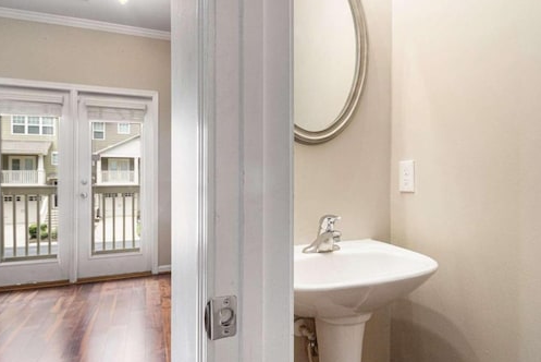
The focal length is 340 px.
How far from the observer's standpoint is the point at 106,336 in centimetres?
238

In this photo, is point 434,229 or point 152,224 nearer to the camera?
point 434,229

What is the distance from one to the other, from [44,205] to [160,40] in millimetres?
2131

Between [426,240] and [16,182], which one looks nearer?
[426,240]

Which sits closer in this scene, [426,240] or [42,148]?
[426,240]

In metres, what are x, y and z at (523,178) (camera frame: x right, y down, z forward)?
(0.73, -0.01, 0.94)

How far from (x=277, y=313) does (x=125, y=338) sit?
2259mm

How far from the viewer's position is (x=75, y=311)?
9.37 feet

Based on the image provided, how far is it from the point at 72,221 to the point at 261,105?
3789 millimetres

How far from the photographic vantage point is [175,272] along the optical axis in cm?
80

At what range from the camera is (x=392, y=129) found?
1.40m

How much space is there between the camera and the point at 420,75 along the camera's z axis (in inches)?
50.7

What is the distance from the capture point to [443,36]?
1200 mm

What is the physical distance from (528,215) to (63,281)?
4038 millimetres

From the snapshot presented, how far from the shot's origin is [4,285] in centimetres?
345

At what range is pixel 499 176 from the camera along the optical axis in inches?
39.6

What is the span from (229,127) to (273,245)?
0.61ft

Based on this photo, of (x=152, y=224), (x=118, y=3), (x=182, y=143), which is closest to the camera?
(x=182, y=143)

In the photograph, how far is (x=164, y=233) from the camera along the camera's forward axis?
3.86 metres

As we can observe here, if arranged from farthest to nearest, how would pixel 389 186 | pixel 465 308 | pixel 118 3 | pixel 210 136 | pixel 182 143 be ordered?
pixel 118 3
pixel 389 186
pixel 465 308
pixel 182 143
pixel 210 136

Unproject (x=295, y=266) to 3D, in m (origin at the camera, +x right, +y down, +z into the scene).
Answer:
(0.08, 0.28, 1.08)

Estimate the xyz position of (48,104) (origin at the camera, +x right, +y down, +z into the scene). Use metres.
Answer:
(-2.21, -0.76, 3.54)

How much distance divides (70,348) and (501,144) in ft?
8.54
